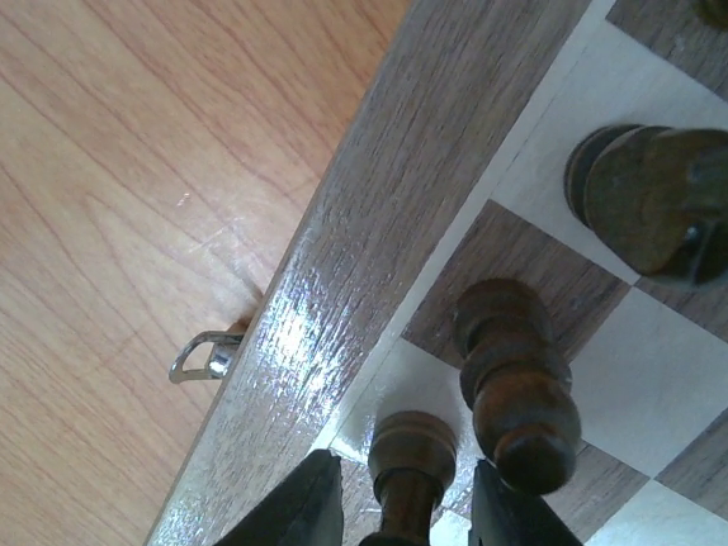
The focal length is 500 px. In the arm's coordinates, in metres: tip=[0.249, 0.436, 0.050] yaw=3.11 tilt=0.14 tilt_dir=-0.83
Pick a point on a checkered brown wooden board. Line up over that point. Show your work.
Checkered brown wooden board: at (689, 493)
Where the gripper would land: (411, 479)
Error right in the image ≈ 0.056 m
Error up in the image ≈ -0.007 m
Image right, in the arm's axes = (cos(yaw), sin(yaw)) = (cos(3.11), sin(3.11)) = (-1.000, 0.032)
Image up, in the arm's axes = (-sin(yaw), cos(yaw)) = (-0.032, -1.000)
Move = error right × image right + error up × image up = 0.056 × (-1.000, 0.032) + (-0.007) × (-0.032, -1.000) = (-0.056, 0.009) m
Target = tip + move = (0.249, 0.436) + (-0.056, 0.009) = (0.193, 0.445) m
Length of the move = √((-0.056)² + 0.009²) = 0.057 m
Lined up before moving (within 0.02 m)? 0.057 ≥ 0.02, so no
